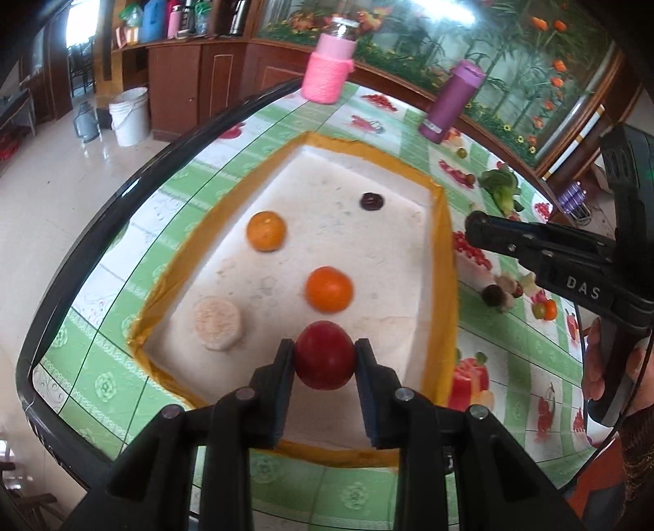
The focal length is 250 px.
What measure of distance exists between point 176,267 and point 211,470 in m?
0.132

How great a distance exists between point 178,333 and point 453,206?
1.255ft

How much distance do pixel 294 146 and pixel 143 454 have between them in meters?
0.289

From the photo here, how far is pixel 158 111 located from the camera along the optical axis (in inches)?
41.70

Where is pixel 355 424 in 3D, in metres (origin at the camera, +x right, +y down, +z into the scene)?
(0.022, 0.100, 0.155)

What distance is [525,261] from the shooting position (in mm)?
109

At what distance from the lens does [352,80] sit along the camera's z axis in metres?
0.935

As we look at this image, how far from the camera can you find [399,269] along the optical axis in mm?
237

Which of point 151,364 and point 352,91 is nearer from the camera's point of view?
point 151,364

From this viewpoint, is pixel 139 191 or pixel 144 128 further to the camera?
pixel 144 128

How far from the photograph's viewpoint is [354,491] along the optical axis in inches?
5.17

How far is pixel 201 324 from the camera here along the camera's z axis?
0.130m

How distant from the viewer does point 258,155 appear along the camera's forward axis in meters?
0.266

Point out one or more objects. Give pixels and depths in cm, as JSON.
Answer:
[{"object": "beige round block", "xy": [217, 323], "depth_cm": 13.4}, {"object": "dark brown fruit", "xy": [372, 201], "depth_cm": 25.4}, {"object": "red round fruit", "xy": [324, 361], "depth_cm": 10.0}]

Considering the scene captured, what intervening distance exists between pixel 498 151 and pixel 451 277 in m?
1.339

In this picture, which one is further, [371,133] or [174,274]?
[371,133]

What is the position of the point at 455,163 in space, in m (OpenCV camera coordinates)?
(0.283, -0.254, 0.442)

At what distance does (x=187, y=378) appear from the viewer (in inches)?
5.41
